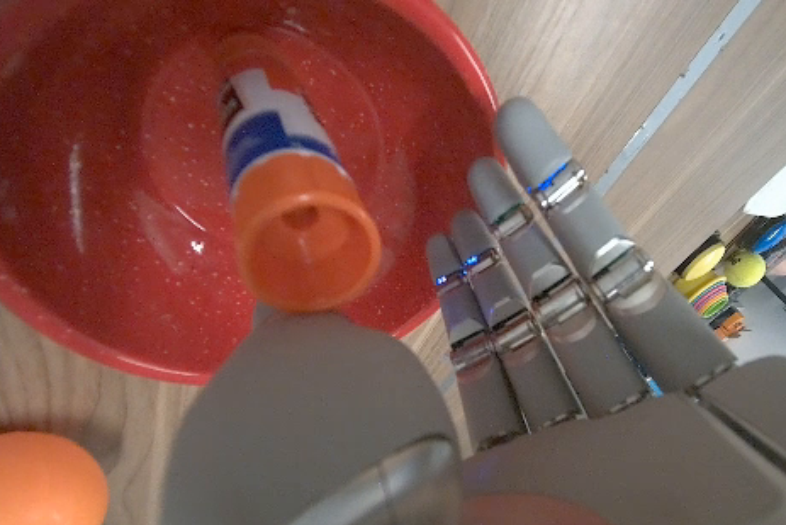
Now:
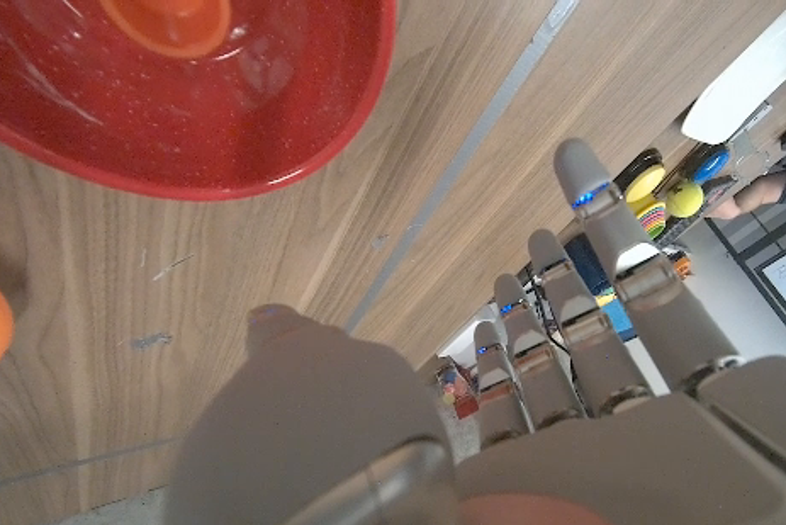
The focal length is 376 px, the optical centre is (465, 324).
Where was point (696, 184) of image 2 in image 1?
[756, 253]
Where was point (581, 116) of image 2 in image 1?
[649, 221]
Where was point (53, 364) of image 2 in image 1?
[133, 506]
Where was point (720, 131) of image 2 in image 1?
[781, 205]
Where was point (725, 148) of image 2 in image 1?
out of view
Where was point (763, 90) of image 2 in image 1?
out of view
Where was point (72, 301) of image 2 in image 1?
[158, 452]
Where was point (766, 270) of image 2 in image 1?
out of view
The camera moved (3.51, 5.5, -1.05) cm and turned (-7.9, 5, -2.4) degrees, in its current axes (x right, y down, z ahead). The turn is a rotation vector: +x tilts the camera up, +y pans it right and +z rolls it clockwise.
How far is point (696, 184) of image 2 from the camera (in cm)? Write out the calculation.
Same point in image 1: (756, 253)
Lens distortion: small, but non-square pixels can throw off triangulation
Depth by eye ≈ 73.7 cm
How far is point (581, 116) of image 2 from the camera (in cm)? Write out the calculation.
Same point in image 1: (649, 221)
Lens distortion: small, but non-square pixels can throw off triangulation
Depth by eye ≈ 36.8 cm
